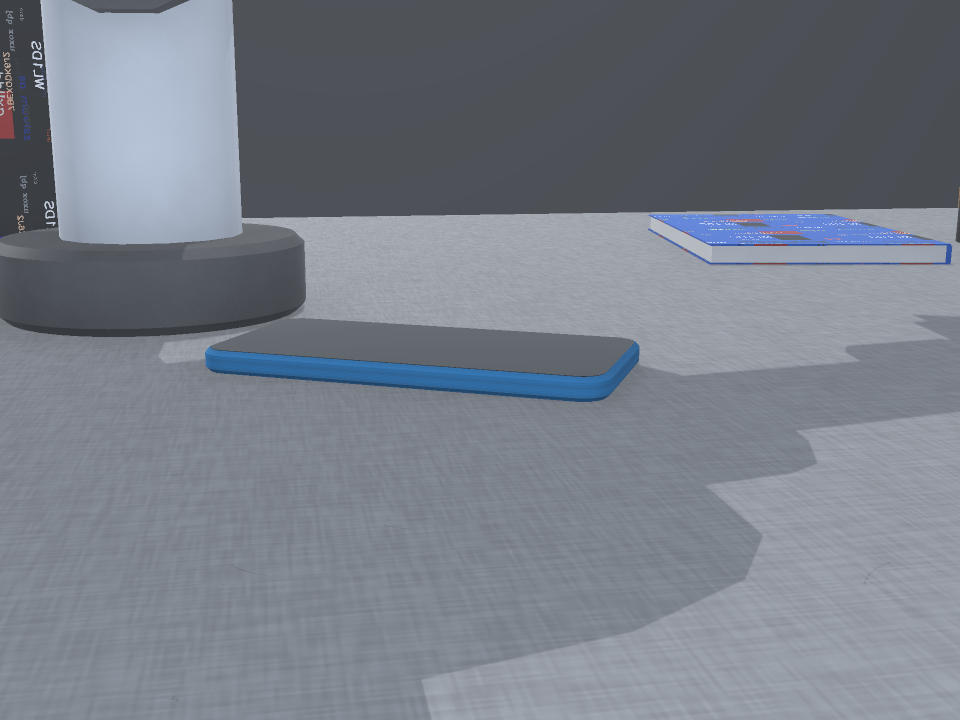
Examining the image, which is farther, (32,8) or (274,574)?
(32,8)

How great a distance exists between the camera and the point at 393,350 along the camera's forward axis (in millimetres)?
383

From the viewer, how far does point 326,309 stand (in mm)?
514

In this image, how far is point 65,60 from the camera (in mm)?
455

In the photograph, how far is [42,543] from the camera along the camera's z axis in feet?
0.76

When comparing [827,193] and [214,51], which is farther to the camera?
[827,193]

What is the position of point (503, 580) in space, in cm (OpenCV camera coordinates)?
(0.5, 4.2, 21.2)

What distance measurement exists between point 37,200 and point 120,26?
22.7cm

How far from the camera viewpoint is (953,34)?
1250 millimetres

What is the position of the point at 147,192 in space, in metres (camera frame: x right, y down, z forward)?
(-0.139, -0.070, 0.462)

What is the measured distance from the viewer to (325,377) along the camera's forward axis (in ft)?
1.21

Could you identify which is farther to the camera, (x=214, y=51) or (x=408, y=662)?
(x=214, y=51)

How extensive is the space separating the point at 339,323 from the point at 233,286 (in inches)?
2.22

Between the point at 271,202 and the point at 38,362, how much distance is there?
0.77m

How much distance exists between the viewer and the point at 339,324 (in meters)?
0.43

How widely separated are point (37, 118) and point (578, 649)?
1.827ft

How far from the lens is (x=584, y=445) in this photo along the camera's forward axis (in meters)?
0.30
